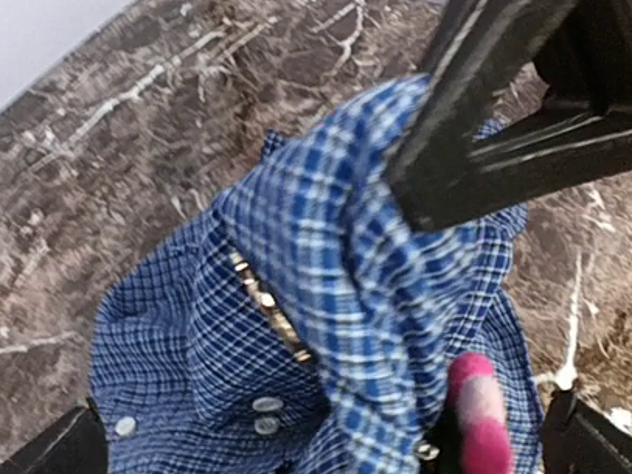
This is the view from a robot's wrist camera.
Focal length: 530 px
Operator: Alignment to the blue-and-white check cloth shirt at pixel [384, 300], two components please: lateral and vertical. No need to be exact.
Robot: Right 1 centimetre, up 2 centimetres
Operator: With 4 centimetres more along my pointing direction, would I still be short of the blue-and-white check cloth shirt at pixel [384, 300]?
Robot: No
